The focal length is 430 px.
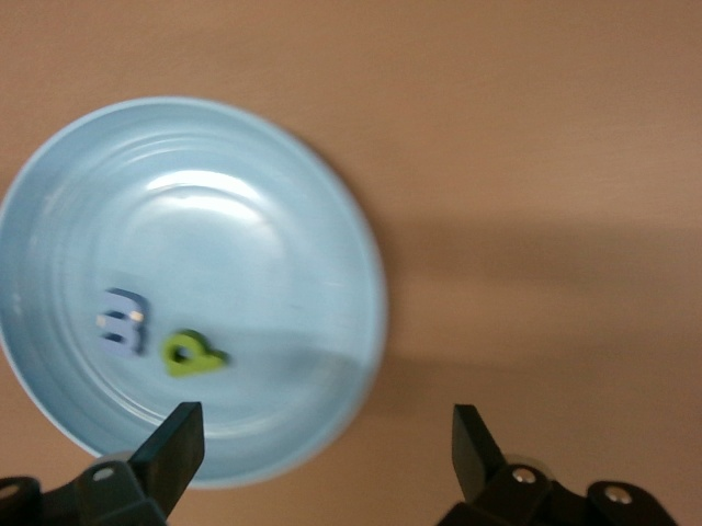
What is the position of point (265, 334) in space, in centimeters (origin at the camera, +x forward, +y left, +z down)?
(23.1, 4.8, 3.7)

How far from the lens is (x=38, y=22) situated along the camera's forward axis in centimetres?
21.6

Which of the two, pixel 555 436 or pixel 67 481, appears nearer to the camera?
pixel 555 436

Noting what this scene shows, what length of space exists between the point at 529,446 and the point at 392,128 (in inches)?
7.51

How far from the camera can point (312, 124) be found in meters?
0.216

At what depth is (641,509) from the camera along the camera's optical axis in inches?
3.59

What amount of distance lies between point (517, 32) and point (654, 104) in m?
0.075

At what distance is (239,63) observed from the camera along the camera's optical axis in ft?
0.700

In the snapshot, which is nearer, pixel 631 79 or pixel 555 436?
pixel 631 79

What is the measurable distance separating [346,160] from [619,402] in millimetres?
198

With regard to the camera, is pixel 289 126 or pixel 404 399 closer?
pixel 289 126

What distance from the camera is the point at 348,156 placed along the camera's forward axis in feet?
0.715

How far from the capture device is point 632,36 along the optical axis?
0.200 m

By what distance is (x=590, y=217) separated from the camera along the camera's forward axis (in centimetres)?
21.5

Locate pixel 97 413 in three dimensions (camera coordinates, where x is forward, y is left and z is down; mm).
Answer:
(237, 145, 82)

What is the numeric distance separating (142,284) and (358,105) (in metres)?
0.150

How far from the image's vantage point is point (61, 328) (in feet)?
0.772

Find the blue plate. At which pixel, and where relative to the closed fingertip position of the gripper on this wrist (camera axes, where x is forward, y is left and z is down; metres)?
(318, 252), offset (0.056, 0.008, -0.070)
